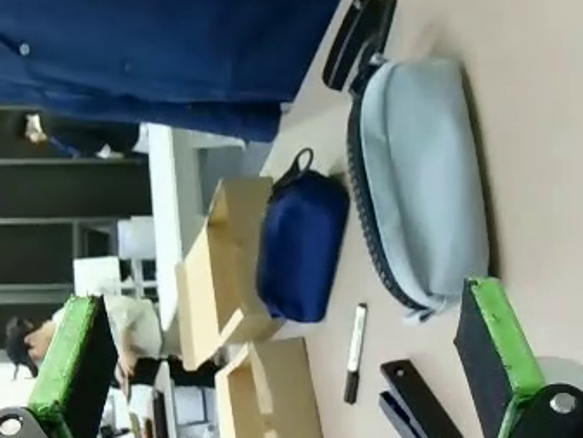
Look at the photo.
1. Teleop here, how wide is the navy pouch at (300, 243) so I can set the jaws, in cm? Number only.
10.1
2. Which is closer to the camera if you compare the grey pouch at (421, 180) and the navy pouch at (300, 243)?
grey pouch
